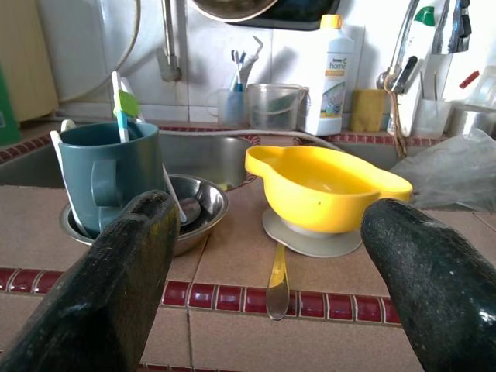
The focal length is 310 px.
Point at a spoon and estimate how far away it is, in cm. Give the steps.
Pixel: (278, 283)
Endpoints: (268, 282), (287, 282)
Apparent size = 287 - 268 = 19 px
Actual size: about 1.4 cm
Distance = focal length * actual size / apparent size = 310 * 1.4 / 19 = 22.8 cm
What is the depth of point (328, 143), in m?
0.630
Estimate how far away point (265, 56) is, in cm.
68.0
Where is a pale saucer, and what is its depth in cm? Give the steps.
Pixel: (307, 236)
Endpoints: (263, 225), (356, 249)
Apparent size = sqrt((356 - 263)^2 + (249 - 225)^2) = 96 px
Actual size: about 8.6 cm
Distance = focal length * actual size / apparent size = 310 * 8.6 / 96 = 27.8 cm
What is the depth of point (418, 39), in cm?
59.7
